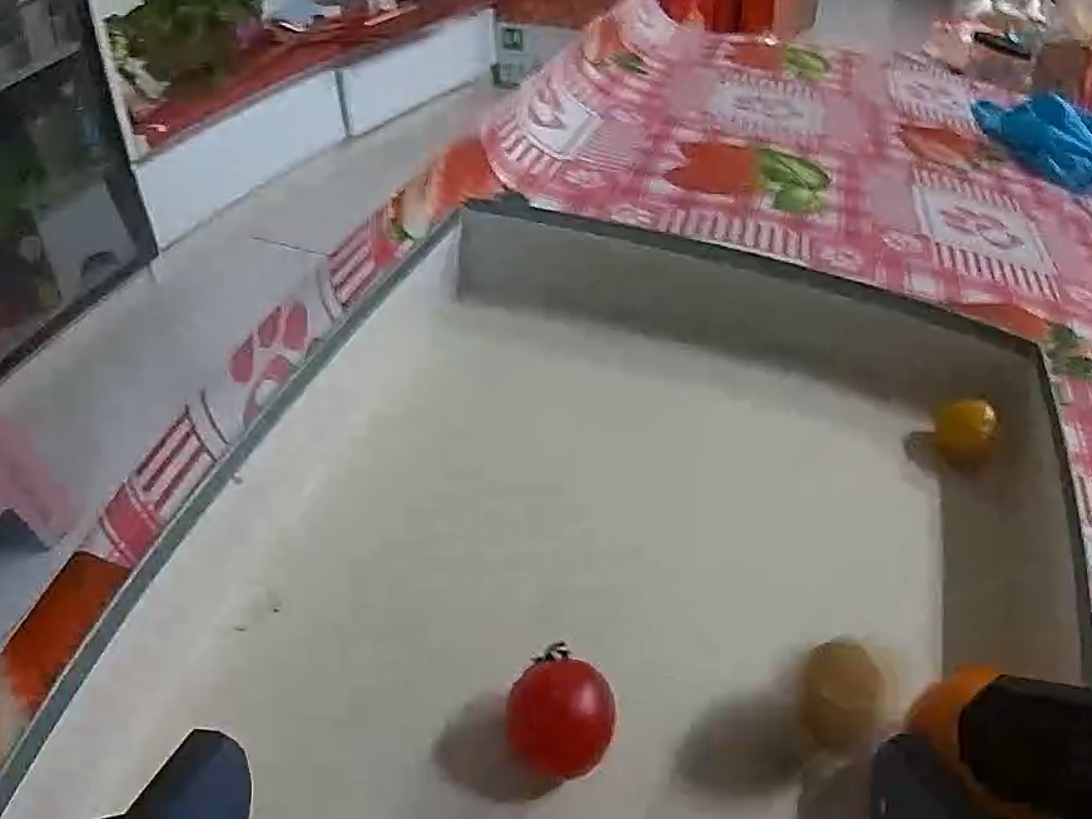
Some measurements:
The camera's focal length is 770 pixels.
The white tray near column 636, row 448 stays where it is. Does the small red tomato near column 560, row 709 need to move up or down in the image to get there?
=> up
To be at the white tray near column 636, row 448, must the small red tomato near column 560, row 709 go farther from the camera or closer to it?
=> farther
Is the small red tomato near column 560, row 709 more than 9.8 millimetres wide? Yes or no?
=> yes
